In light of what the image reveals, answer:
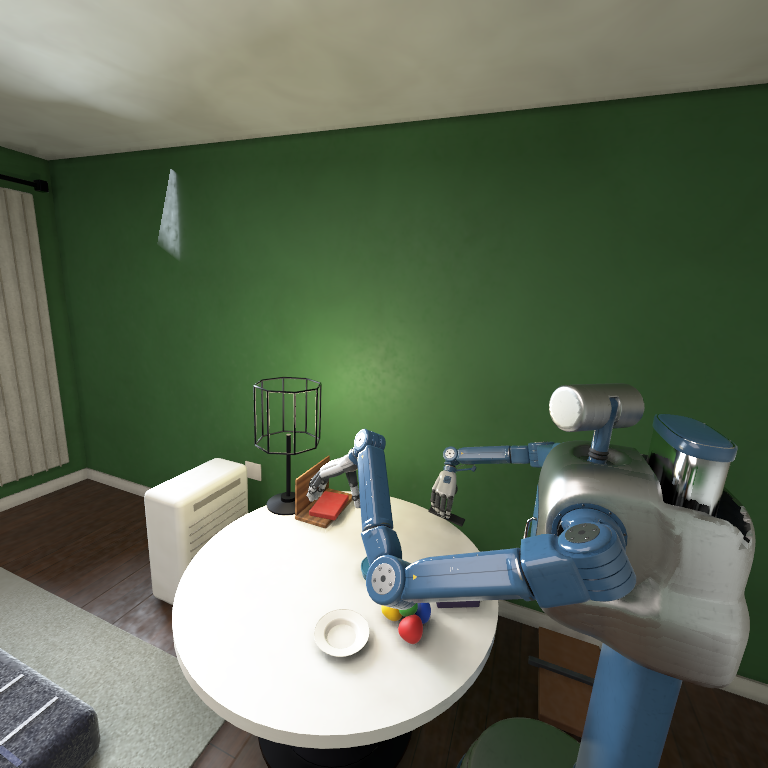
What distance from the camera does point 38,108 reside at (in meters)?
2.059

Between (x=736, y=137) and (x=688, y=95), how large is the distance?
0.837 ft

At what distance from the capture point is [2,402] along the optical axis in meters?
2.877

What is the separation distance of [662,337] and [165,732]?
2732 mm

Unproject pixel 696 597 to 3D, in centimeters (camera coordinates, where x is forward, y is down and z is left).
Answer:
(77.5, 43.5, -63.7)

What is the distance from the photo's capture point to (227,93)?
177.8cm

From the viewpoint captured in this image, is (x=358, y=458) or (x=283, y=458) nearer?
(x=358, y=458)

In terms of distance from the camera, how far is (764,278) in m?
1.565

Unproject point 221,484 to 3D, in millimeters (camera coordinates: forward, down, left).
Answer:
(2277, 603, 974)

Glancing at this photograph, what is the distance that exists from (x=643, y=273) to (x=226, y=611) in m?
2.183

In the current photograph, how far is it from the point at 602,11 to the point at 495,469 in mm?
1885

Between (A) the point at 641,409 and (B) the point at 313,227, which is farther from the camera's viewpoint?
(B) the point at 313,227

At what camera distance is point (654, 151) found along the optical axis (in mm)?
1617

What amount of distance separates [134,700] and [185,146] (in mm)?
3062

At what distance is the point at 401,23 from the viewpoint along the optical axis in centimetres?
125.6

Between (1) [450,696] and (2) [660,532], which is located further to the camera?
(1) [450,696]

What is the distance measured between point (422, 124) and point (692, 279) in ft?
4.798

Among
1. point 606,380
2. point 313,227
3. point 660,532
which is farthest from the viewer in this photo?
point 313,227

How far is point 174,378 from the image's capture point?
2914 mm

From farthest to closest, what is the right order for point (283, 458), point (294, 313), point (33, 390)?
point (33, 390) → point (283, 458) → point (294, 313)

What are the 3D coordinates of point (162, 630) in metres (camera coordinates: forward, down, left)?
(2.044, 1.326, 1.192)

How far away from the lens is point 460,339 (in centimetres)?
206.5

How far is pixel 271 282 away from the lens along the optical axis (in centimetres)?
243.5
